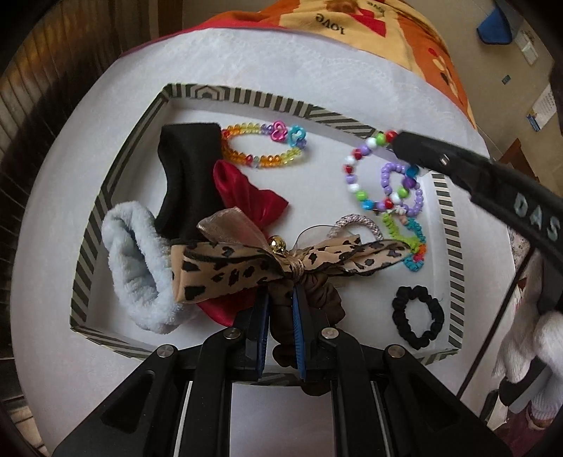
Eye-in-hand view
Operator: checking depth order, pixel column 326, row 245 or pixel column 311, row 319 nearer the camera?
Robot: Pixel column 311, row 319
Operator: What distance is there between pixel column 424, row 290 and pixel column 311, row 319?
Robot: About 6.1 inches
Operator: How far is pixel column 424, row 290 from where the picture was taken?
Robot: About 6.9 inches
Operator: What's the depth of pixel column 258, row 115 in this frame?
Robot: About 7.7 inches
